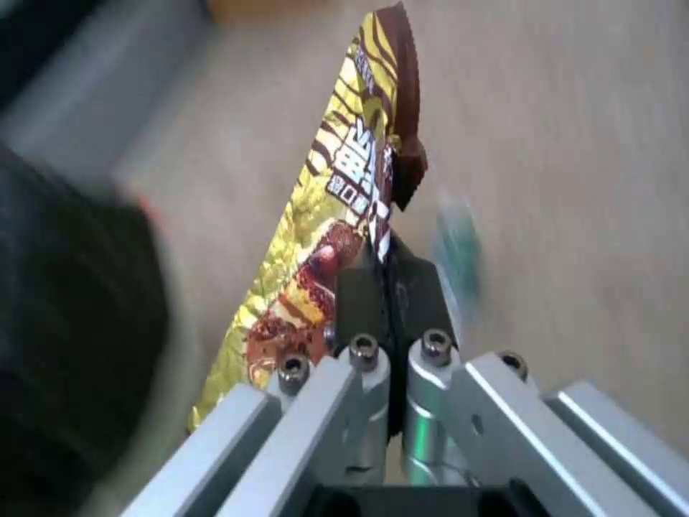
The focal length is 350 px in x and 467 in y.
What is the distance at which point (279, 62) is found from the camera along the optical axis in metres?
0.821

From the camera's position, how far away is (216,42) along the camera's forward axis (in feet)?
3.291

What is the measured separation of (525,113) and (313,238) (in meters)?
0.476

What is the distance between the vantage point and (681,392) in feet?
1.003

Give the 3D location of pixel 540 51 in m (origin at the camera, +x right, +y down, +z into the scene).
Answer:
(0.314, -0.252, 0.557)

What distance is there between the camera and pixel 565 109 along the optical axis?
0.487 metres

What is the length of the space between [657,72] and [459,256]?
1.184 ft

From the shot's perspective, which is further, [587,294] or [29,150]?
[29,150]

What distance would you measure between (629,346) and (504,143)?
9.86 inches

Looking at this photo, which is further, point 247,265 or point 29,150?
point 29,150

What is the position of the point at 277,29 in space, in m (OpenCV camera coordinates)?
(-0.176, -0.453, 0.910)

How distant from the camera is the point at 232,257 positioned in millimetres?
571

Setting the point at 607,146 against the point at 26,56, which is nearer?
the point at 607,146

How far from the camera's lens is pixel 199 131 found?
0.796 m

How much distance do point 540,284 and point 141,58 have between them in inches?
38.24

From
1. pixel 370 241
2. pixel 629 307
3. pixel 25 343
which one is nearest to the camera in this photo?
pixel 370 241

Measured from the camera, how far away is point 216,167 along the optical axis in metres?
0.708

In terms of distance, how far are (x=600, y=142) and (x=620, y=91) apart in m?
0.079

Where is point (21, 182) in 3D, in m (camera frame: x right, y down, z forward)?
(-0.212, -0.038, 0.228)

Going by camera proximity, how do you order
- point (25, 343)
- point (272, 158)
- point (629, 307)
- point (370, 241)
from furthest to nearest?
1. point (272, 158)
2. point (629, 307)
3. point (25, 343)
4. point (370, 241)

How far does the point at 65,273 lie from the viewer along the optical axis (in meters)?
0.236

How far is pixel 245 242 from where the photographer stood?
57.7 cm

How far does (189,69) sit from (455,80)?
75.4cm
